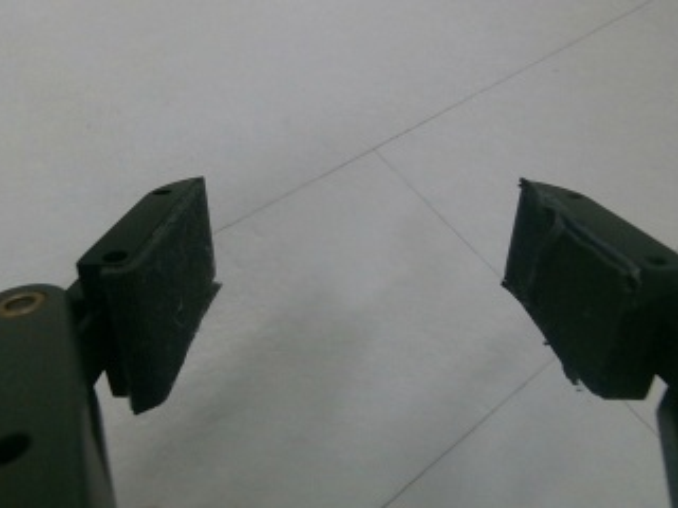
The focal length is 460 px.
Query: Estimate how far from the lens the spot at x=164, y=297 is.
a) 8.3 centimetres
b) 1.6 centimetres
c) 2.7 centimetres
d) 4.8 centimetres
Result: a
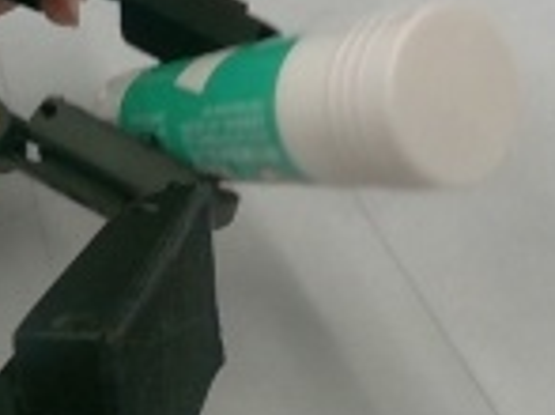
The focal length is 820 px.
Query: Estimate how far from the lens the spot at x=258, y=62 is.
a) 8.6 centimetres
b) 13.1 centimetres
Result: b
